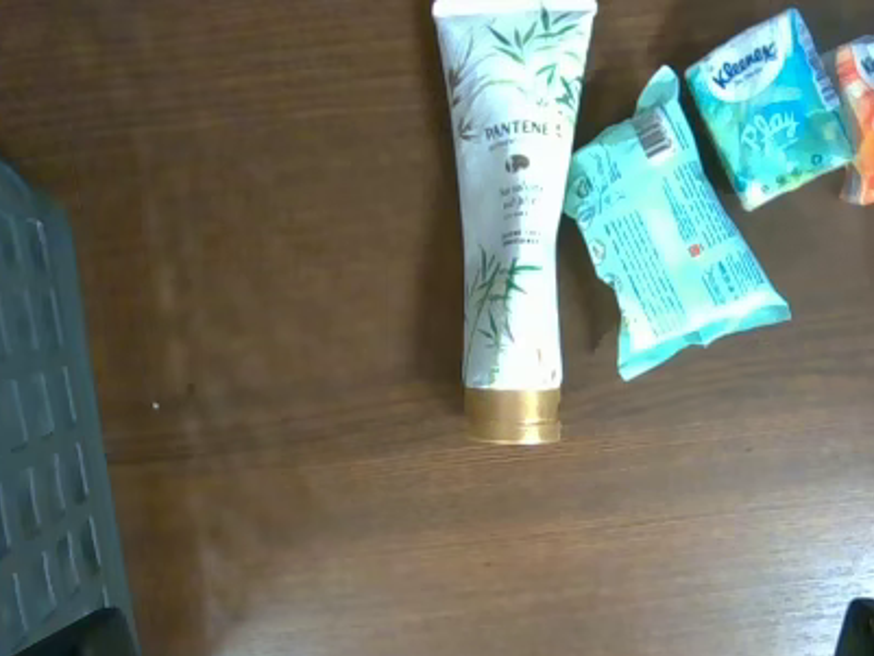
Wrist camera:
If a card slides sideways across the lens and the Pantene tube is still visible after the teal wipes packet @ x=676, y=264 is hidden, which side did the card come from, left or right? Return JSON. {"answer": "right"}
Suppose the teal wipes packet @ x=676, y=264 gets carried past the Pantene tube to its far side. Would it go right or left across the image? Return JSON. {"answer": "left"}
